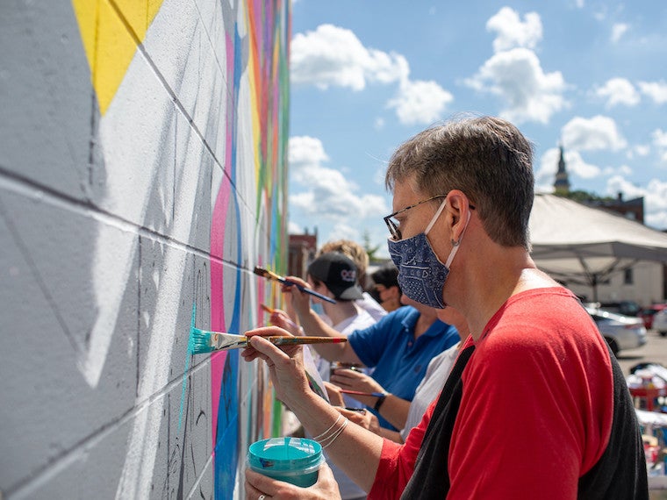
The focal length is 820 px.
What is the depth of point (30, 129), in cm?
66.3
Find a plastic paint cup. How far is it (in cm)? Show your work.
Position in the image: (287, 460)
Edges: (247, 453), (319, 464)
Apparent size = √((319 - 247)² + (464 - 453)²) = 73 px
True size ≈ 9.4 cm
Distance = focal length × true size / apparent size = 820 × 9.4 / 73 = 105.6 cm
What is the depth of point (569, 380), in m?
0.899
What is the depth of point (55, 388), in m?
0.690
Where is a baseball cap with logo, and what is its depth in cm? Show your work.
Position in the image: (336, 275)
Edges: (318, 257), (362, 297)
Apparent size = √((362 - 318)² + (297 - 257)²) = 59 px
True size ≈ 17.0 cm
Distance = focal length × true size / apparent size = 820 × 17.0 / 59 = 236.3 cm
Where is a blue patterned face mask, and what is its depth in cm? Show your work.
Position in the image: (422, 265)
Edges: (420, 303), (443, 201)
Apparent size = √((443 - 420)² + (303 - 201)²) = 105 px
True size ≈ 14.8 cm
Distance = focal length × true size / apparent size = 820 × 14.8 / 105 = 115.6 cm
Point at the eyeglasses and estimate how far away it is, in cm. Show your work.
Position in the image: (393, 225)
Edges: (387, 227), (470, 204)
Apparent size = √((470 - 387)² + (227 - 204)²) = 86 px
True size ≈ 12.8 cm
Distance = focal length × true size / apparent size = 820 × 12.8 / 86 = 122.0 cm
